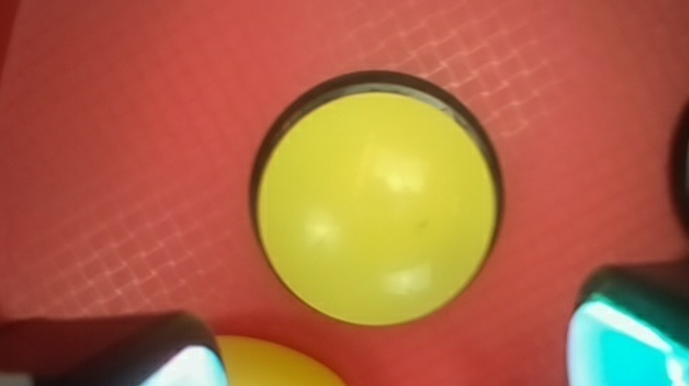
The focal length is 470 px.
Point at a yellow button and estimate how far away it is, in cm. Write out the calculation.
Position in the image: (377, 193)
Opposite edges: (298, 297), (454, 119)
Size in the image = sqrt((454 - 298)**2 + (297 - 119)**2) = 237 px
True size ~ 6.9 cm
Depth = focal length * true size / size in the image = 470 * 6.9 / 237 = 13.7 cm
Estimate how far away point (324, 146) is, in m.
0.134
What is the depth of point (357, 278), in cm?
13.7
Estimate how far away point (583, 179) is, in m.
0.174
